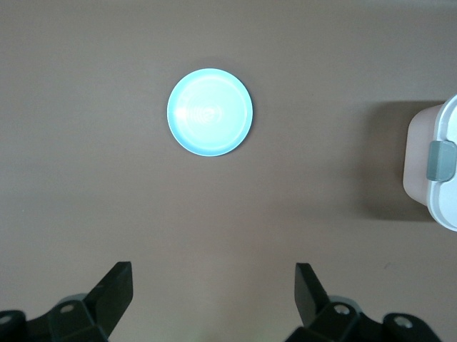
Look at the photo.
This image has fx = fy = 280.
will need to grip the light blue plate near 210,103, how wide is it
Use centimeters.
It measures about 18.4cm.
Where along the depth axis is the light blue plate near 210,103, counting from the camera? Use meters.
Close to 0.599m.
